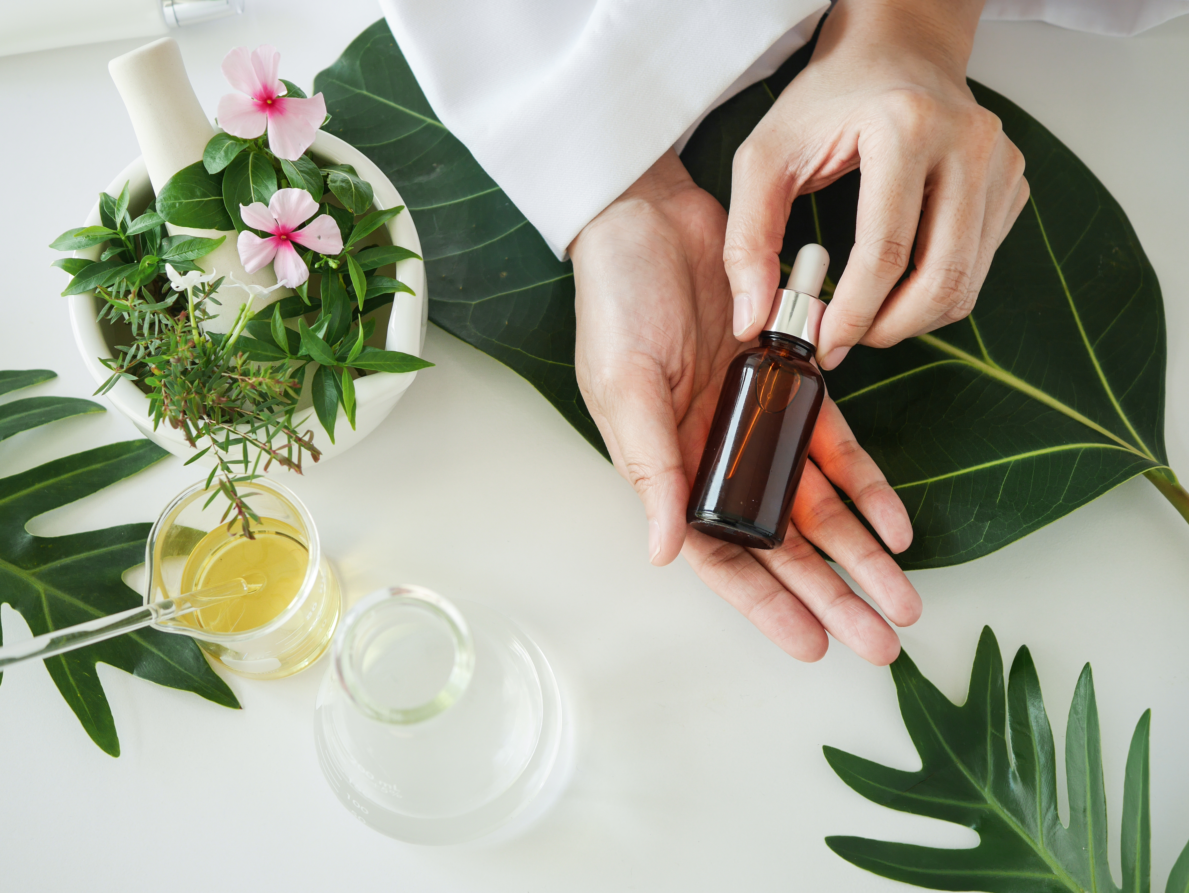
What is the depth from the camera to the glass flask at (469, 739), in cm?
63.6
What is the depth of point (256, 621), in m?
0.650
